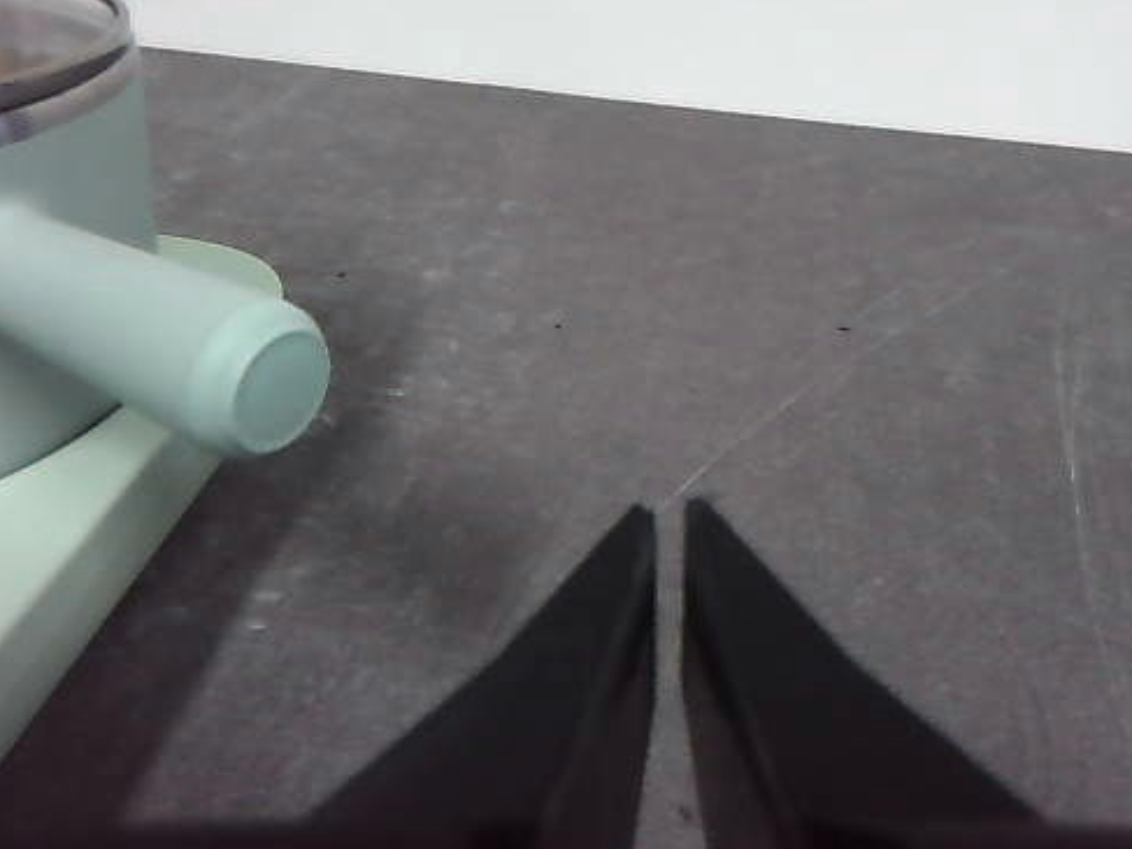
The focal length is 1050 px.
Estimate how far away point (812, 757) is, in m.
0.072
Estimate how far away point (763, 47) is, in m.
0.712
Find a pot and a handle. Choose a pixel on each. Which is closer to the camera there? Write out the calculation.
Pot: at (49, 319), depth ≈ 21.2 cm
Handle: at (224, 361), depth ≈ 19.1 cm
Compare the depths: 19.1 < 21.2
Closer: handle
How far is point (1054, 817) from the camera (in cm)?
26.1
